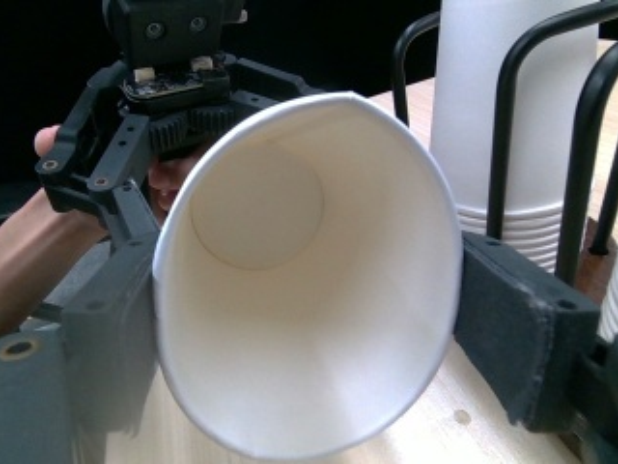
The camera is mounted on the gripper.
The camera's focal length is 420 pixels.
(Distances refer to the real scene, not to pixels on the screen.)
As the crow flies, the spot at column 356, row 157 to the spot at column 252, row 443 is 2.4 inches.
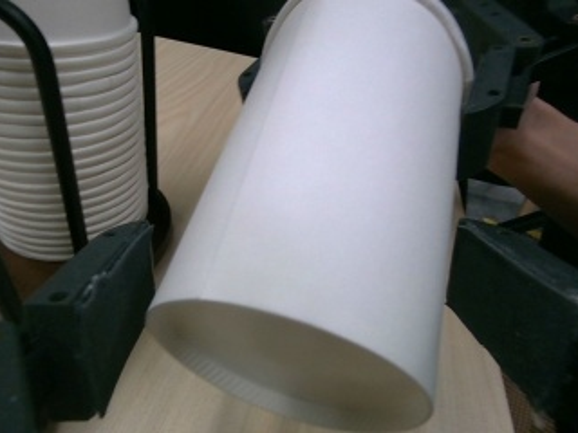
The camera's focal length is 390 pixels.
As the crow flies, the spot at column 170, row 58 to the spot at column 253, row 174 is 17.0 inches.
